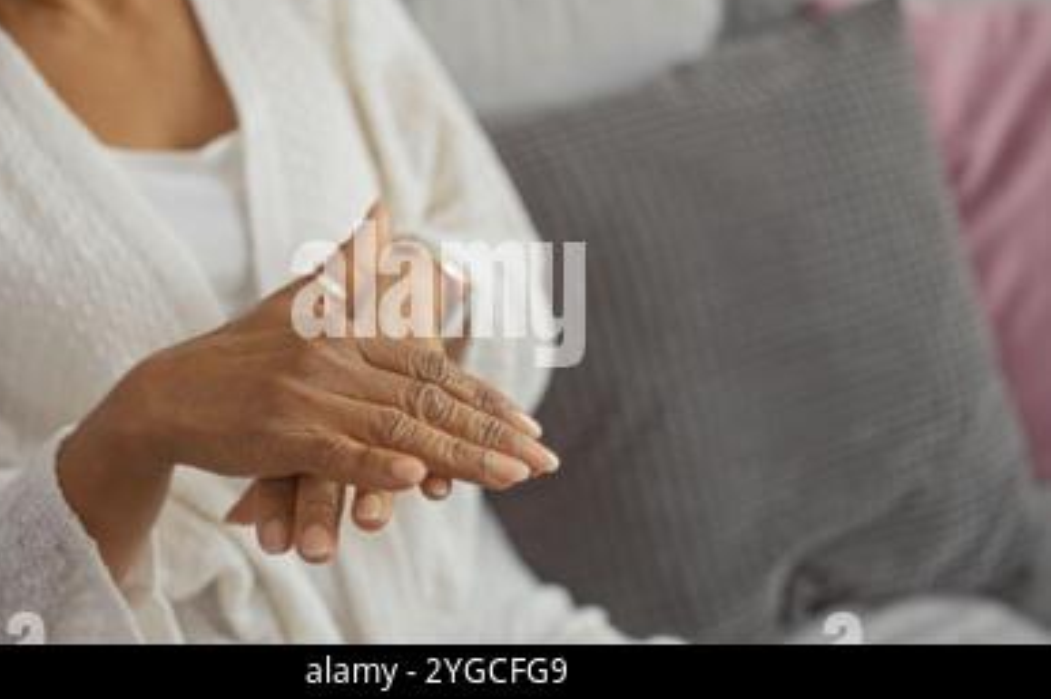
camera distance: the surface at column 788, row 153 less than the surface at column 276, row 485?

no

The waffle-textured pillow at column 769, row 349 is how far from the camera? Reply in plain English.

From the lens, the waffle-textured pillow at column 769, row 349 is about 1.94 m away.

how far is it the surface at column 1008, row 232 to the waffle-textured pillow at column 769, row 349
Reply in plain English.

The straight-line distance between the surface at column 1008, row 232 and the waffle-textured pillow at column 769, row 349 is 0.28 m.

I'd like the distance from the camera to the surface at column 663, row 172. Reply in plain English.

Along the camera's viewing axis, the surface at column 663, row 172 is 1.94 m out.

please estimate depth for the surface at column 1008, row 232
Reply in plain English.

Along the camera's viewing axis, the surface at column 1008, row 232 is 2.12 m out.

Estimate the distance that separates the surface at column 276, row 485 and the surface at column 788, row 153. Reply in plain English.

The estimated distance from the surface at column 788, row 153 to the surface at column 276, row 485 is 0.57 m.

